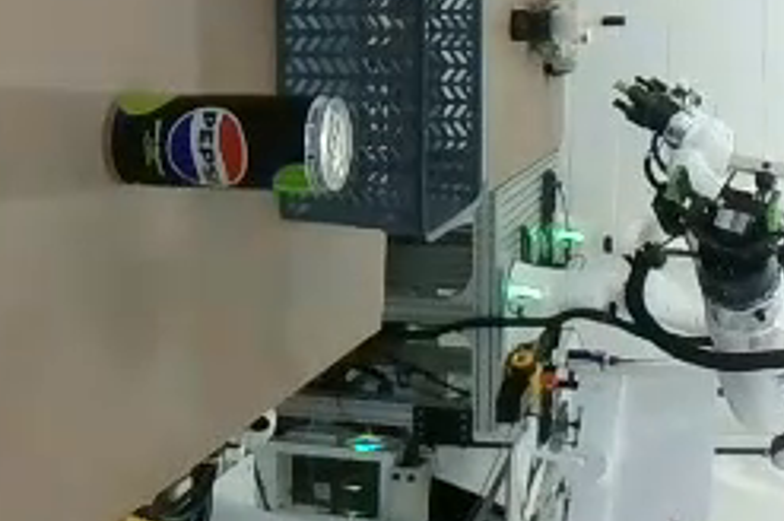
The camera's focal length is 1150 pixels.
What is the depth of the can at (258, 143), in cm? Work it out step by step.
Real span ≈ 14.9 cm
Opposite edges: (109, 141), (353, 145)
Span in the image = √((353 - 109)² + (145 - 141)²) = 244 px
Distance from the camera = focal length · real span / span in the image = 1150 · 14.9 / 244 = 70.2 cm
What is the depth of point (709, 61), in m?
4.466
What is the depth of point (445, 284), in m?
3.023
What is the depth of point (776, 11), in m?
4.333
